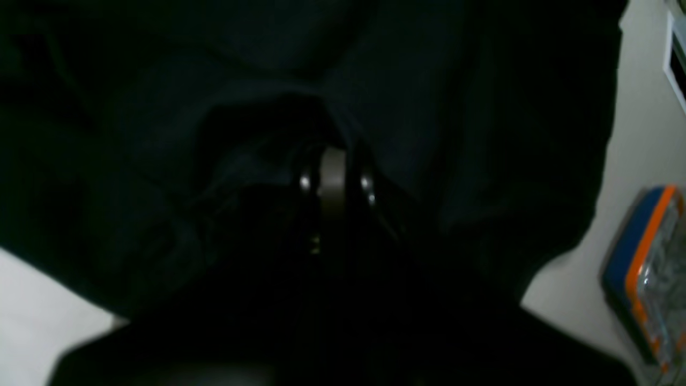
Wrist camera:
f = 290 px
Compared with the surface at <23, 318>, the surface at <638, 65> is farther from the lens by 4.6 inches.
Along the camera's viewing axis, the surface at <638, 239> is 9.1 inches out.
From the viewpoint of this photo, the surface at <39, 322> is 4.6 inches away.
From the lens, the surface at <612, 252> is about 9.3 inches away.
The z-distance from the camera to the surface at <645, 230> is 9.1 inches.
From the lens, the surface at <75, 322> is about 4.7 inches away.
